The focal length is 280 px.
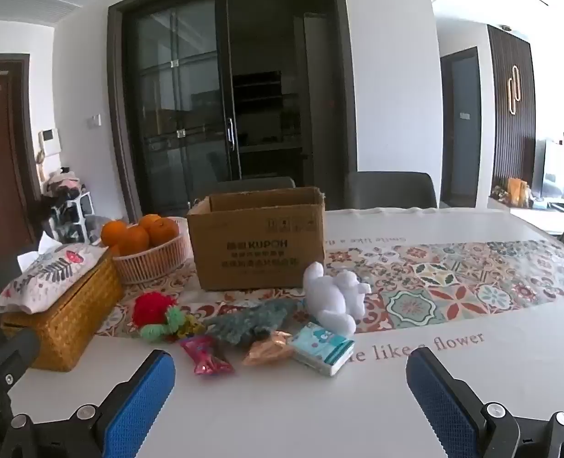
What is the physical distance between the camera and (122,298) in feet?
1.685

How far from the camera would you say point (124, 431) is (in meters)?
0.058

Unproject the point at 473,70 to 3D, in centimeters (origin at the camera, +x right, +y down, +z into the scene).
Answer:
(210.6, -190.9, 228.9)

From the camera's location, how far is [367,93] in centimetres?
150.2

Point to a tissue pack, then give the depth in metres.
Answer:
(323,349), 0.315 metres

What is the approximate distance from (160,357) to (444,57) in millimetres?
4186

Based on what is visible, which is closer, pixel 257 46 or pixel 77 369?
pixel 77 369

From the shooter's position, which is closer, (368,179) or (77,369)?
(77,369)

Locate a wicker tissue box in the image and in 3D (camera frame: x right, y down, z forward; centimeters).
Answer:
(66,316), at (-34.5, 12.3, 33.6)

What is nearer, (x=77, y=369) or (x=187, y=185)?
(x=77, y=369)

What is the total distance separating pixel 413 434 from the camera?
211 mm

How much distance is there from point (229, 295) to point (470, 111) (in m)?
3.411

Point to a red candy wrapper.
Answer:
[206,355]

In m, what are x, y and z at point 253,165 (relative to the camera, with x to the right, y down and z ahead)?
(-0.209, -0.473, 2.066)

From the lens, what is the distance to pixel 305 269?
46.5 centimetres

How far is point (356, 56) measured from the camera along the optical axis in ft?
4.660

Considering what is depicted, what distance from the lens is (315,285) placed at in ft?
1.344

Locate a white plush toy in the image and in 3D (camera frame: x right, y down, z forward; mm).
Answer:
(334, 295), at (74, 93, 383)

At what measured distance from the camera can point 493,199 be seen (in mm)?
2320

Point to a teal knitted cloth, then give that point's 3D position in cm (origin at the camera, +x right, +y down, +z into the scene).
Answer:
(251, 318), at (-4.0, 11.8, 36.0)

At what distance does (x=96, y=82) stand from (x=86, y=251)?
177.9 centimetres

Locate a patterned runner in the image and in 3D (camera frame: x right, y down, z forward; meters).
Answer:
(469, 284), at (0.364, 0.095, 0.453)

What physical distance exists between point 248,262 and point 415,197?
29.89 inches
